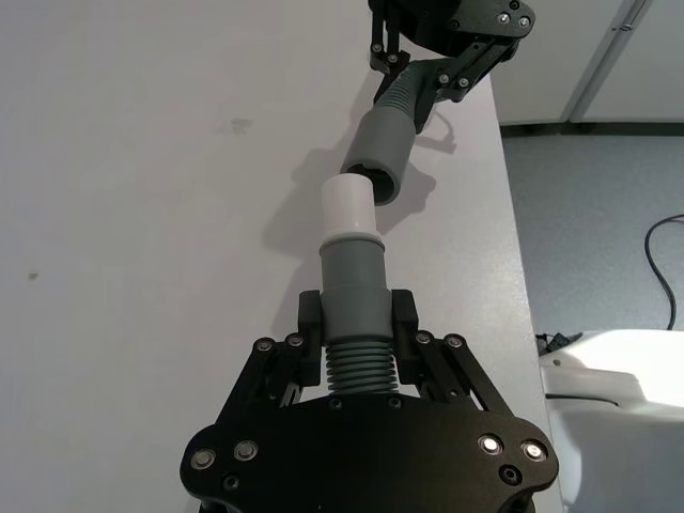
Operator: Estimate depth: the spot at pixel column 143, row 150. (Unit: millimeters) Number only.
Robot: 324
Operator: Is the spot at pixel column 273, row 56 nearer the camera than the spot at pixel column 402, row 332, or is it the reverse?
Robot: spot at pixel column 402, row 332
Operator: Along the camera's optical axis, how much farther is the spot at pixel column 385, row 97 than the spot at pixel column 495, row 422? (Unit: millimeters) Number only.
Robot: 85
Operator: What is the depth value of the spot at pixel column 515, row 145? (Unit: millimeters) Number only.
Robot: 1034
